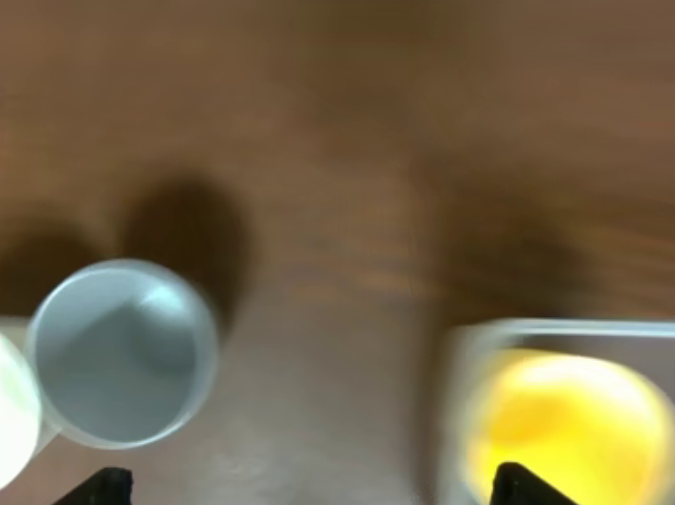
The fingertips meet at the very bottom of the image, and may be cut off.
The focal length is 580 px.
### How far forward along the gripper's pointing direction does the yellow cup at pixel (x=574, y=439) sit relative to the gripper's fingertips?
13cm

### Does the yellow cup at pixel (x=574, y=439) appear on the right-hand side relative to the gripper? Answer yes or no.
Yes

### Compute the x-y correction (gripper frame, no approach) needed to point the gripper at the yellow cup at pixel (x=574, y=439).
Right 12cm; down 10cm

